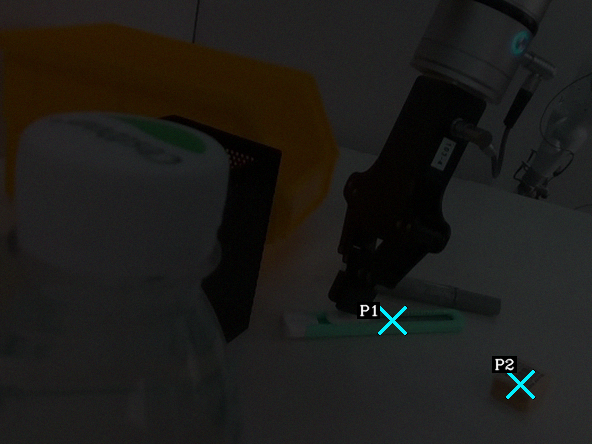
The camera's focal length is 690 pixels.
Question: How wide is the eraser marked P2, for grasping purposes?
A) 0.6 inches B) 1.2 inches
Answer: B)

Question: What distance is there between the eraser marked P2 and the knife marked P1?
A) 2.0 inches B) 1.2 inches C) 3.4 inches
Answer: C)

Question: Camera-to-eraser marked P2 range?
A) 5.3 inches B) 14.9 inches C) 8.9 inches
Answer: B)

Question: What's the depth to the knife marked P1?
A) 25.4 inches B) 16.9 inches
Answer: B)

